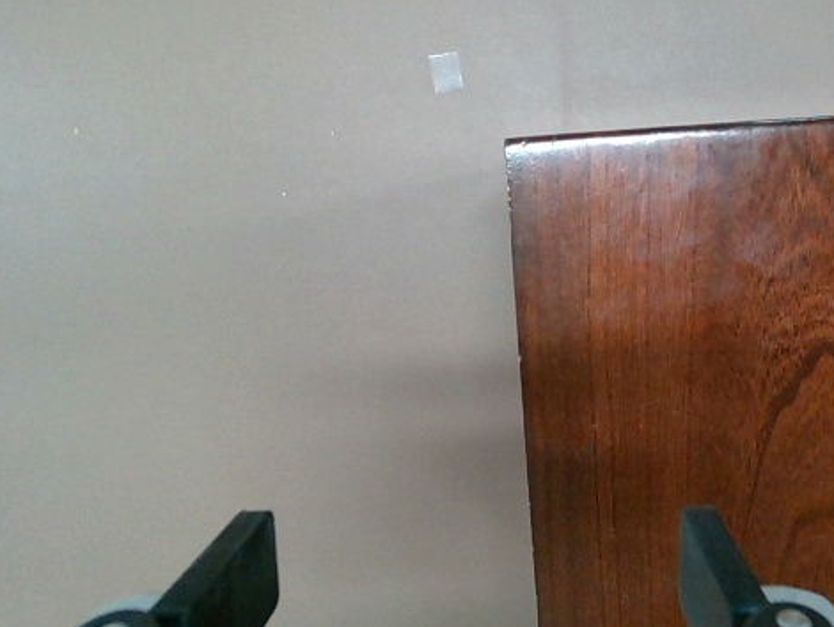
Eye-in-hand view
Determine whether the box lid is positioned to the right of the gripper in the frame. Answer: yes
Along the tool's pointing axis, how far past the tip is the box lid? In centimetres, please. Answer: about 18.7 centimetres
